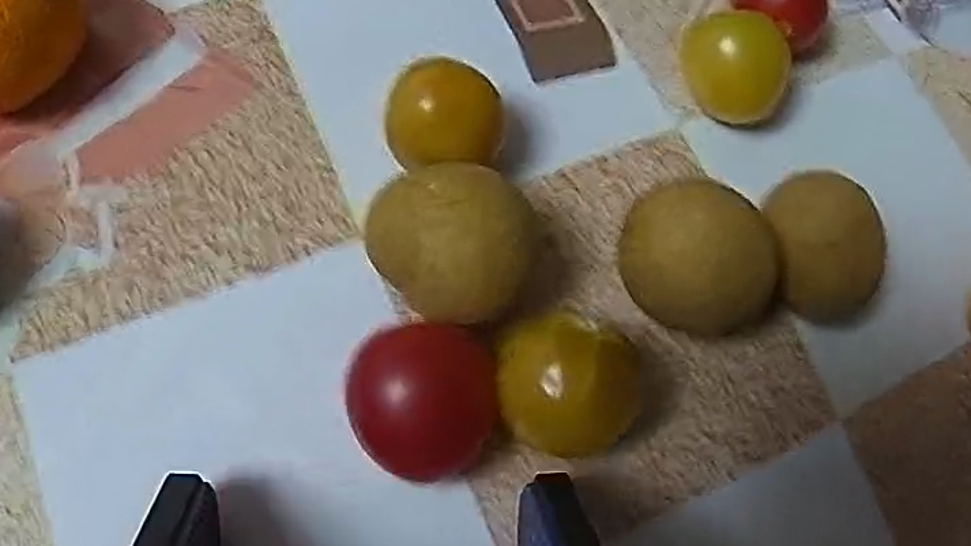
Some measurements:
Can you estimate how wide the red cherry tomato @ column 416, row 384 actually is?

0.021 m

